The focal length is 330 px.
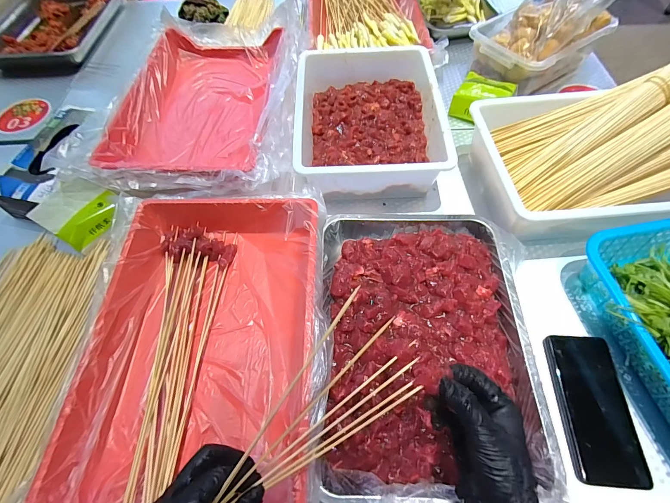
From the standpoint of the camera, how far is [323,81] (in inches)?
25.68

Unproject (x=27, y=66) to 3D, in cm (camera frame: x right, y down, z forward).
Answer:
(-77.1, -46.4, 81.7)

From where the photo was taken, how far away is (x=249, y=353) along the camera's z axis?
410 millimetres

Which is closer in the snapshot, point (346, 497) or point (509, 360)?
point (346, 497)

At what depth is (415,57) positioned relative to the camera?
0.615 m

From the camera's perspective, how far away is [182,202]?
1.554ft

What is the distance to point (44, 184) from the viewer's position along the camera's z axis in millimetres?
521

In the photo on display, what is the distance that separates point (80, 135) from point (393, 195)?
51.2 centimetres

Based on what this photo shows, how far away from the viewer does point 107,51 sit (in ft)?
2.731

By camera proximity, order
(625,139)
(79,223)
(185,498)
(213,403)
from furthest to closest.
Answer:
(79,223), (625,139), (213,403), (185,498)

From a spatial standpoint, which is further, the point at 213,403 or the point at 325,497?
the point at 213,403

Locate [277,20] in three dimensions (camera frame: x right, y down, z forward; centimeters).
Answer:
(-11.8, -47.0, 66.3)

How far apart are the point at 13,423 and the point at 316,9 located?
3.102 feet

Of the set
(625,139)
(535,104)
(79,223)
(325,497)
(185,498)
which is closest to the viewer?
(185,498)

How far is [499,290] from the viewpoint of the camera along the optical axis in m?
0.433

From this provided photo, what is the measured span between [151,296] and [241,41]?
0.561 meters

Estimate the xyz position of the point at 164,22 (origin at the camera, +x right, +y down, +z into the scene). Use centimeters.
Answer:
(-34.7, -46.6, 66.3)

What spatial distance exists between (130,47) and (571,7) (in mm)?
1054

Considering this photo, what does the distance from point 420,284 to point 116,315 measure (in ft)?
1.284

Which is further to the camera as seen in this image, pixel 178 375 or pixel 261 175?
pixel 261 175

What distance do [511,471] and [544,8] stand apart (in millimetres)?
757

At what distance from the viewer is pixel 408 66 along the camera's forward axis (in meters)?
0.633

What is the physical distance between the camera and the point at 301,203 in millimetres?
459
